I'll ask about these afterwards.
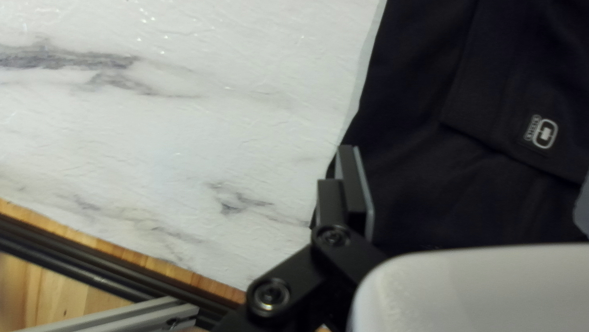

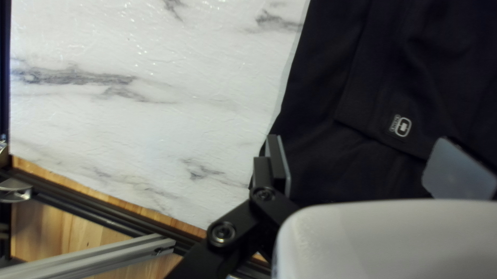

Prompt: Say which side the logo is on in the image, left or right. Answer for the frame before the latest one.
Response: right

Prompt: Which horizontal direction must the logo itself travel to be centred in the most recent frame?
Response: left

